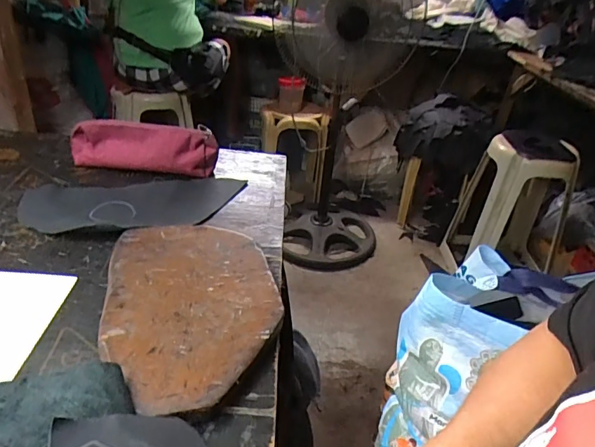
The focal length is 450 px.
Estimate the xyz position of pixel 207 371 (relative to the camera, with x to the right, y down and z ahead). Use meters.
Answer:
(-0.078, 0.128, 0.390)

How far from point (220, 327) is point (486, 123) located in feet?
4.75

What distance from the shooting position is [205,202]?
67.6 centimetres

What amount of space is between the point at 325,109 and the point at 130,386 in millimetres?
2091

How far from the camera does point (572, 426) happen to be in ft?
0.70

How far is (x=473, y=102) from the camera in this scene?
180.9cm

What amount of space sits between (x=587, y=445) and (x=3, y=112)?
1777mm

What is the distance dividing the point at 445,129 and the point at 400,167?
0.36 m

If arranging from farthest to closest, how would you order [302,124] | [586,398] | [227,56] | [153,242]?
[227,56] > [302,124] > [153,242] > [586,398]

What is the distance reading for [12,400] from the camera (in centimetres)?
32.4

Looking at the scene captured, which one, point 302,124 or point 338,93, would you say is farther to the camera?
point 302,124

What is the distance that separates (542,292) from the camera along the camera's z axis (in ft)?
1.80

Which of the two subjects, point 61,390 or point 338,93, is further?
point 338,93

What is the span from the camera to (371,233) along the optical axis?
1955 millimetres

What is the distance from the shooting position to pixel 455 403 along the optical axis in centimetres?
49.9

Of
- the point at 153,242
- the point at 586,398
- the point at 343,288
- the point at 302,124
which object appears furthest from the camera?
the point at 302,124

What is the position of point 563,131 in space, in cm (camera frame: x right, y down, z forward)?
(82.9, -28.7, 140.1)

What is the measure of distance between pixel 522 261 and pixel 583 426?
1.75 m

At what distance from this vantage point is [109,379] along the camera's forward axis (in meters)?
0.35

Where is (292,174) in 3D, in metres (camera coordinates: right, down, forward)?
(-0.024, -0.252, 2.330)

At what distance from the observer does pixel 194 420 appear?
0.37 metres

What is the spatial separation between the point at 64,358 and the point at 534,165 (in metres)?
1.31

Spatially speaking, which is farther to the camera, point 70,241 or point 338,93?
point 338,93
